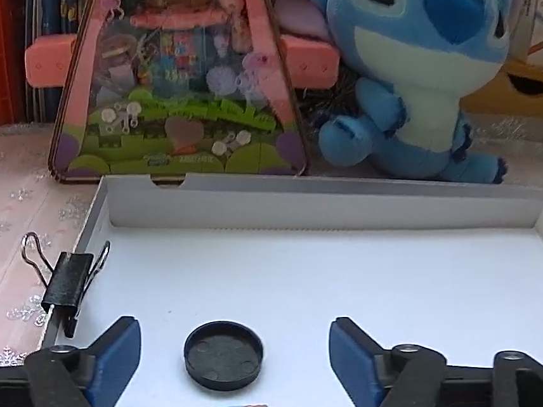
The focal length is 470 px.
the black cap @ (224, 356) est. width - 3.4 cm
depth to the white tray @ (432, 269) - 25.5 cm
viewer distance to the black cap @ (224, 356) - 19.3 cm
